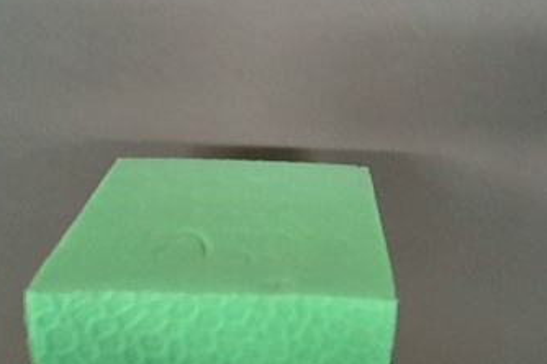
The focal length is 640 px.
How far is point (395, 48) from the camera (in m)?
0.18
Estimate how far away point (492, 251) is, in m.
0.19
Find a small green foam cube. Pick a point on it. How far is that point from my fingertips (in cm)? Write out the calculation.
Where the fingertips would meet: pixel (233, 355), depth ≈ 16.4 cm
Small green foam cube: pixel (205, 281), depth ≈ 10.1 cm
Ahead = object depth - fingertip depth = 10.1 - 16.4 = -6.3 cm
Right of the fingertips ≈ 0.0 cm
Down from the fingertips ≈ -3.6 cm
Straight-line distance = sqrt(ahead^2 + right^2 + down^2) = sqrt((-6.3)^2 + 0.0^2 + (-3.6)^2) = 7.3 cm
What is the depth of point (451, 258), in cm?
19.4
